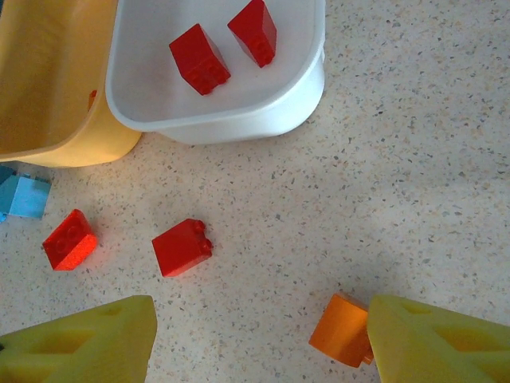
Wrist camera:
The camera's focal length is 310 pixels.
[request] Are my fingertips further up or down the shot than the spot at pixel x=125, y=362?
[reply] up
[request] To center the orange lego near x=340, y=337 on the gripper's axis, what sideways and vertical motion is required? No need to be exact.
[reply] 4 cm right, 7 cm down
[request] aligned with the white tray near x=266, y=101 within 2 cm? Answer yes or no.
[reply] no
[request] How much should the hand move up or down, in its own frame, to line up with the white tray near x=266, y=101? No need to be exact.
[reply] 4 cm up
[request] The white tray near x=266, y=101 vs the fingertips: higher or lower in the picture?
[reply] higher
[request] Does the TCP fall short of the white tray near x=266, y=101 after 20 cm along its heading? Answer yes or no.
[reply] no
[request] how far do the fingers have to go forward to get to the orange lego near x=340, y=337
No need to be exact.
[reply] 5 cm
